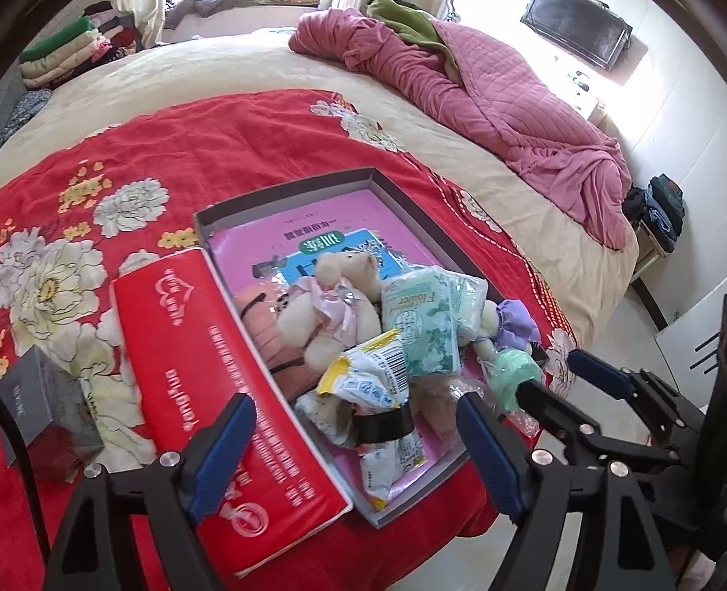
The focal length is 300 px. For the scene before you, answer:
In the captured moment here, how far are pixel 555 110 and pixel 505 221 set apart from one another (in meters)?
0.52

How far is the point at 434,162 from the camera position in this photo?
48.5 cm

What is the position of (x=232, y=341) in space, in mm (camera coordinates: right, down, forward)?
(-69, 23, 145)

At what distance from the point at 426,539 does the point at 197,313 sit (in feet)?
0.73

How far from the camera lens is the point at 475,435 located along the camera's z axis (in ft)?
0.31

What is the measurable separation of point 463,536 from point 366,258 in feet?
0.94

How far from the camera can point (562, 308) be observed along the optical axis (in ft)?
1.14

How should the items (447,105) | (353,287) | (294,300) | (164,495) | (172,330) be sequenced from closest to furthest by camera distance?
1. (164,495)
2. (172,330)
3. (294,300)
4. (353,287)
5. (447,105)

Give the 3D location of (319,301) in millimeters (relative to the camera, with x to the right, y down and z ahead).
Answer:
(-27, 4, 181)

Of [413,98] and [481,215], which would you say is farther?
[413,98]

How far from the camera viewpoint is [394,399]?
0.563 ft

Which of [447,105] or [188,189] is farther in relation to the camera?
[447,105]

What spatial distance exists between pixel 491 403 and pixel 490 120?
66.8cm

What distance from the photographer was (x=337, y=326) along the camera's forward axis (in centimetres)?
18.3

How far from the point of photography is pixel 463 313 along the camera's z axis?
22.5 cm

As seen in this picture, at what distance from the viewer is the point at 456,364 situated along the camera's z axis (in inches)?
7.29

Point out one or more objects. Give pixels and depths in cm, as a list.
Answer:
- pink dress (334, 296): 18.8 cm
- red flowered blanket (244, 131): 39.6 cm

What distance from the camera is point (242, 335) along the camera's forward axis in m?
0.15
